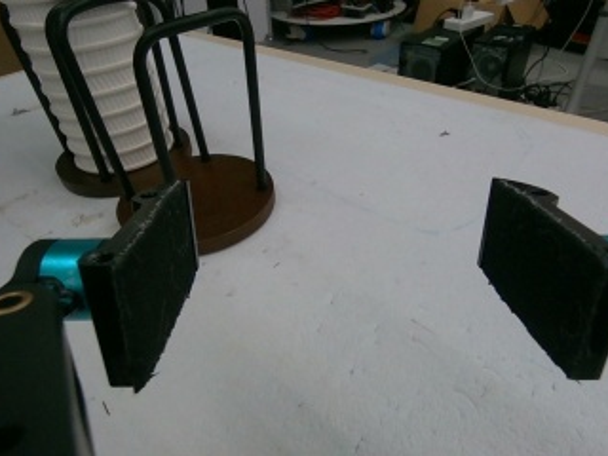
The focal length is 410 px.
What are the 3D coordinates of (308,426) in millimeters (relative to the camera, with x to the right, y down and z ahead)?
(2, 82, 170)

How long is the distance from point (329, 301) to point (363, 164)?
141 mm

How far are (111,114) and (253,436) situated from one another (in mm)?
229

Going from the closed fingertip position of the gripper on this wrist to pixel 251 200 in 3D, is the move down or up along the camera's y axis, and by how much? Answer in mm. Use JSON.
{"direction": "up", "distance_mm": 25}

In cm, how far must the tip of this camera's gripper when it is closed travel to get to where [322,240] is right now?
14.5

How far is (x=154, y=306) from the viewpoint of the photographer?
8.2 cm

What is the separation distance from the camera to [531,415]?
168mm

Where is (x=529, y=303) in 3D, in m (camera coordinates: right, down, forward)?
(0.050, 0.017, 0.091)

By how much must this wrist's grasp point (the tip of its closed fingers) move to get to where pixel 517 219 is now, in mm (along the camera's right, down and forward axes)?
(39, -8, -19)

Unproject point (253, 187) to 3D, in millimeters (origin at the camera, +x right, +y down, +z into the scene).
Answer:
(-35, -28, 287)

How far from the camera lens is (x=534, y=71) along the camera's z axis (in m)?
2.09

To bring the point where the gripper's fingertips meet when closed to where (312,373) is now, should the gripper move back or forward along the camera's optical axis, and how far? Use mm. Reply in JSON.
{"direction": "forward", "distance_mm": 76}

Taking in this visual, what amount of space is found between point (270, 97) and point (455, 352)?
0.33 meters

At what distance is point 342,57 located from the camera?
2.48 meters

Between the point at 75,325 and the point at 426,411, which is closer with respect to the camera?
the point at 426,411

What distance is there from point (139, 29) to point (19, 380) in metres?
0.29

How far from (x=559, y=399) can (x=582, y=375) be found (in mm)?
117

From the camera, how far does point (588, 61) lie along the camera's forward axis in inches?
58.31

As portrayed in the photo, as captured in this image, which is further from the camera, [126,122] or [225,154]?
[225,154]

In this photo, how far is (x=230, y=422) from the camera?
6.81 inches

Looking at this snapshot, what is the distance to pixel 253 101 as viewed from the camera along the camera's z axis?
243 mm

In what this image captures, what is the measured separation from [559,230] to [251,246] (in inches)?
7.72

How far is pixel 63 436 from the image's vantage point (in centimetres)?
4.4

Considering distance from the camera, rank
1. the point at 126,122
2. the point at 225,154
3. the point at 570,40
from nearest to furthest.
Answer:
the point at 126,122 < the point at 225,154 < the point at 570,40

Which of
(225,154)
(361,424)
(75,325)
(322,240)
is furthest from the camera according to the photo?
(225,154)

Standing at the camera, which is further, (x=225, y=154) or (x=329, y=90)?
(x=329, y=90)

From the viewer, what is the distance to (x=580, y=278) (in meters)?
0.07
